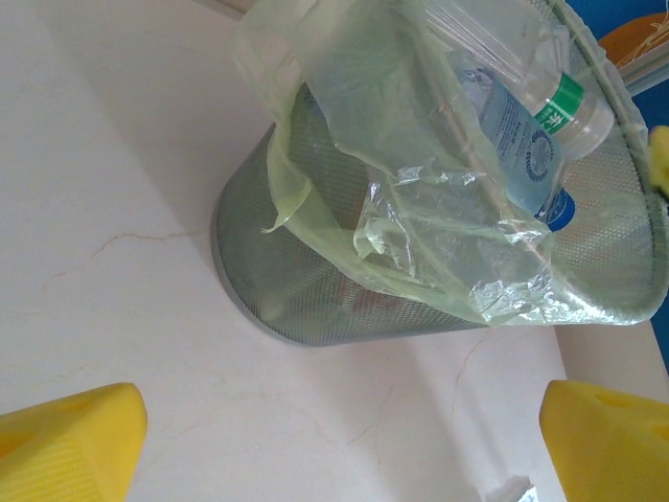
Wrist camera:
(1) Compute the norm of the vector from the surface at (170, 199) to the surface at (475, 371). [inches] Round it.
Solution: 17 inches
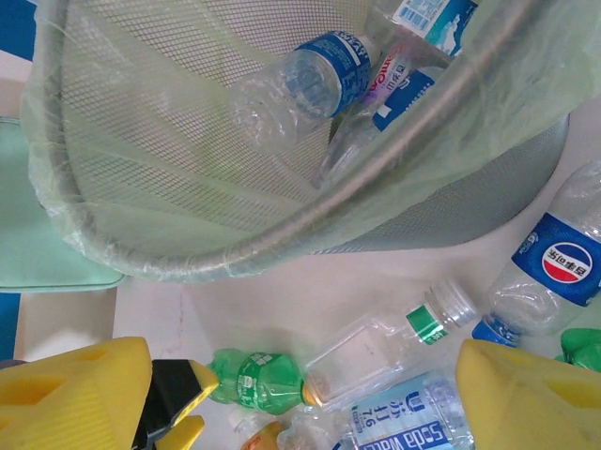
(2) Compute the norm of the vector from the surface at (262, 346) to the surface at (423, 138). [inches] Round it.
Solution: 17 inches
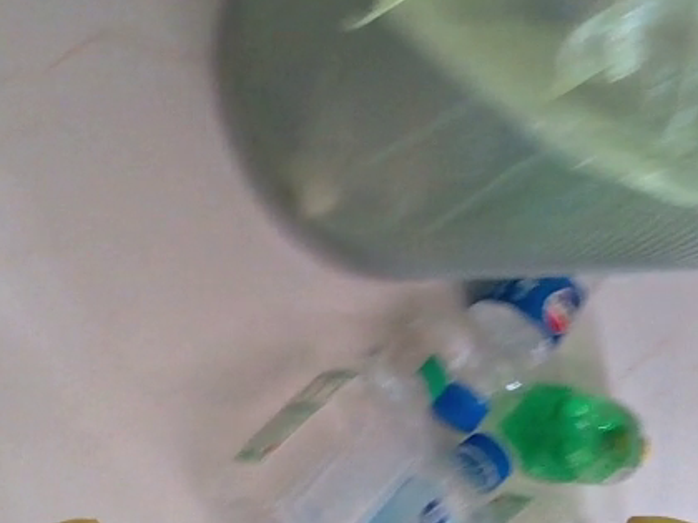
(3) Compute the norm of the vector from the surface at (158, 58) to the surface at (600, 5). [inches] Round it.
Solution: 9 inches
